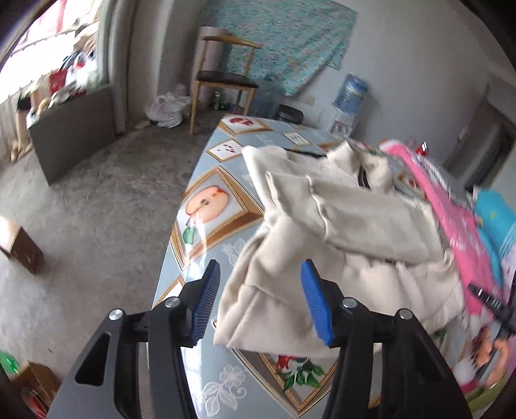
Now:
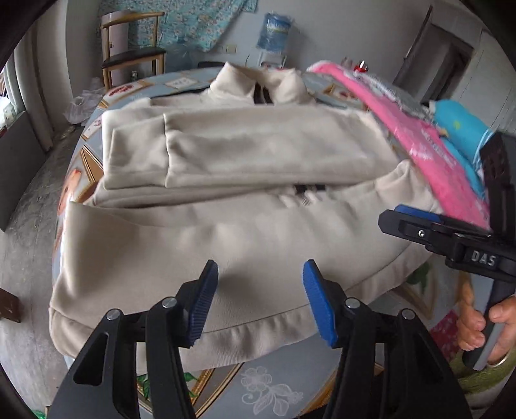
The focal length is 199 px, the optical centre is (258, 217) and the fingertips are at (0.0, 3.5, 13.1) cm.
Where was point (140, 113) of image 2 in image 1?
[283, 163]
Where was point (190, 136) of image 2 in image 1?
[331, 205]
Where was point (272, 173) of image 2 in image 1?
[378, 251]
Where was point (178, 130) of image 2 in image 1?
[320, 196]
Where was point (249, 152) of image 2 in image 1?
[363, 229]
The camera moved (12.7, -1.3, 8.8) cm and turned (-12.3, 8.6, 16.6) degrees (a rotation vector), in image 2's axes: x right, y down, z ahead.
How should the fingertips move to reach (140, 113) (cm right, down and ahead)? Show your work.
In image 1: (283, 163)
Lens distortion: too large to triangulate
Depth ~ 21.9 cm
Right of the camera ~ -16.9 cm
Down from the camera ~ -14.9 cm
From the fingertips = (right, down, depth) - fingertips = (-16.9, -14.9, 21.9) - (0.0, 3.5, 13.1) = (-16.9, -18.4, 8.8) cm
Would closing now pinch that exact spot? no
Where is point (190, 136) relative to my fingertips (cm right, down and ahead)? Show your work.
In image 1: (331, 205)
Lens distortion: too large to triangulate
Depth ~ 20.1 cm
Right of the camera ~ -7.7 cm
Down from the camera ~ -9.1 cm
From the fingertips = (right, down, depth) - fingertips = (-7.7, -9.1, 20.1) - (0.0, 3.5, 13.1) = (-7.7, -12.6, 7.0) cm
Would closing now pinch that exact spot? no
